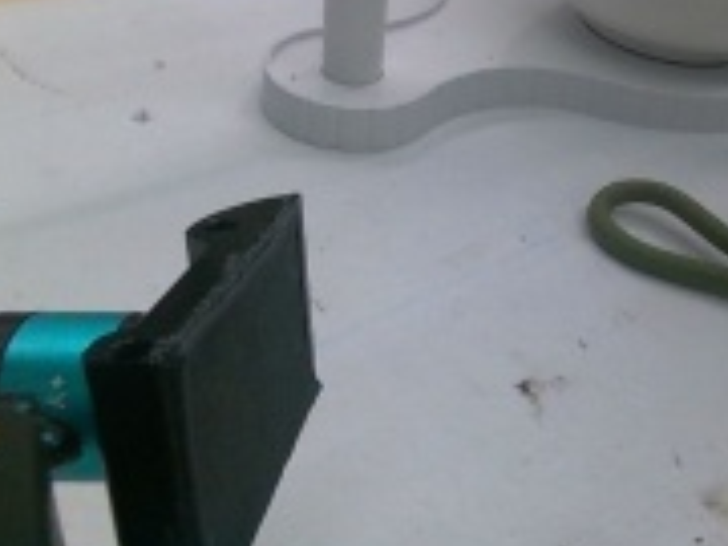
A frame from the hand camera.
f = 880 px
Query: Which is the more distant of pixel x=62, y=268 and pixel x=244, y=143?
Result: Pixel x=244, y=143.
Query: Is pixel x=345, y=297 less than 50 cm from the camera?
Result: Yes.
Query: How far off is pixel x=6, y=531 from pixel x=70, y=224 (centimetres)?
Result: 20.0 cm.
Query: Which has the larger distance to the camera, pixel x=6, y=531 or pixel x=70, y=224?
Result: Pixel x=70, y=224.
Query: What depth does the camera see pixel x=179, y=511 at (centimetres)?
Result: 7.8 cm.
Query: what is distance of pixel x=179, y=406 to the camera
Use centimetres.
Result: 7.6 cm.
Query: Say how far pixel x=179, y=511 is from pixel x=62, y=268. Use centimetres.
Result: 17.2 cm.
